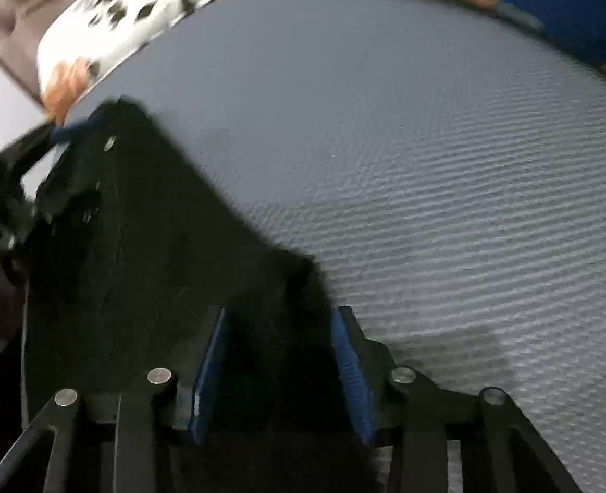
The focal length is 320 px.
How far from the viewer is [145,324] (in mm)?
151

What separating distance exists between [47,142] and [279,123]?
0.698 ft

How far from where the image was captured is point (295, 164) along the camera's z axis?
19.0 cm

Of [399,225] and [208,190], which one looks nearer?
[399,225]

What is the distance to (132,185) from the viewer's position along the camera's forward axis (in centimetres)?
18.7

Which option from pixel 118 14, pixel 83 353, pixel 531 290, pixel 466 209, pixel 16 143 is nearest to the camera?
pixel 531 290

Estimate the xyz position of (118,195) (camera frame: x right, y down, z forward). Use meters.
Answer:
(-0.120, -0.032, 0.183)

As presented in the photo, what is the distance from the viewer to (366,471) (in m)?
0.100

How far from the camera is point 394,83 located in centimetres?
19.7

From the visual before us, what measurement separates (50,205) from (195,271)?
12.8 cm

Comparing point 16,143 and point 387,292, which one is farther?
point 16,143

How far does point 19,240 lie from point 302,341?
0.636 ft

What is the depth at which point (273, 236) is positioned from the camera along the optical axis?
0.169 m

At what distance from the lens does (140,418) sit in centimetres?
5.6

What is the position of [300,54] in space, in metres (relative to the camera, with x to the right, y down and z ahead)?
(0.001, -0.177, 0.259)

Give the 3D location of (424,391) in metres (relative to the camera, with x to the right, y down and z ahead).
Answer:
(0.031, 0.036, 0.071)

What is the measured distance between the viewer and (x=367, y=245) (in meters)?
0.148

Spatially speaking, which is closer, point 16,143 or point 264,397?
point 264,397

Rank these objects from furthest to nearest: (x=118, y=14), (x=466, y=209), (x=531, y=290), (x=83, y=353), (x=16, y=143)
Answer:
(x=118, y=14) → (x=16, y=143) → (x=83, y=353) → (x=466, y=209) → (x=531, y=290)

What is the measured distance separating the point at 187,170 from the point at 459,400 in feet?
0.647

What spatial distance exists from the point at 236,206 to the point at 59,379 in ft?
0.570

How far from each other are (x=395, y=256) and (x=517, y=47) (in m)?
0.206

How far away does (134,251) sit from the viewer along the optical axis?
16.6 centimetres
